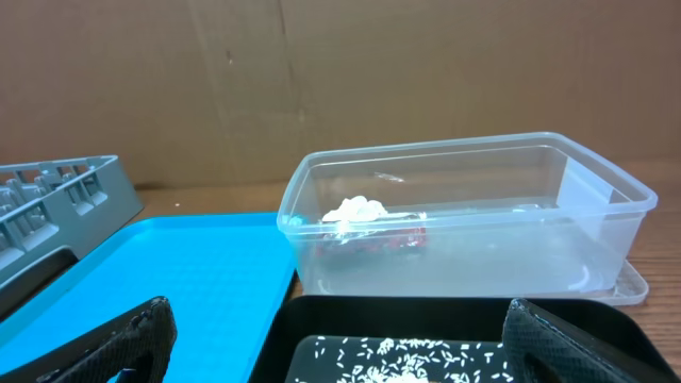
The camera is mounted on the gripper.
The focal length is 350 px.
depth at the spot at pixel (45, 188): 622 mm.
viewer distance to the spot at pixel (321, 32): 539 mm.
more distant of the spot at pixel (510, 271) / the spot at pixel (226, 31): The spot at pixel (226, 31).
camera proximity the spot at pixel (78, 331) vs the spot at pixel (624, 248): The spot at pixel (624, 248).
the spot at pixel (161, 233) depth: 532 mm.
